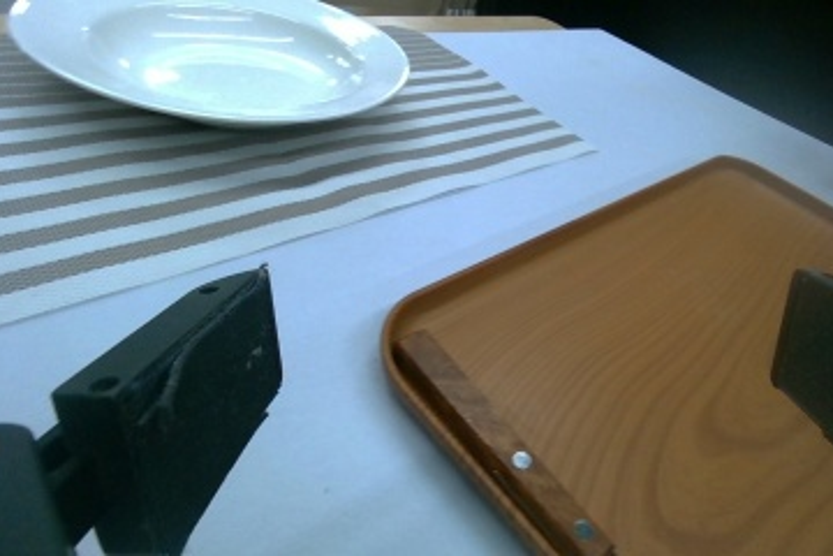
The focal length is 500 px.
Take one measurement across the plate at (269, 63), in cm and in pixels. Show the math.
Real size ≈ 19.2 cm
Edge pixels: (40, 63), (408, 63)
Apparent size = 408 - 40 = 368 px
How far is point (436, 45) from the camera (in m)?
0.478
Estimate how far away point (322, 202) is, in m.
0.258
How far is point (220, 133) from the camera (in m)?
0.279
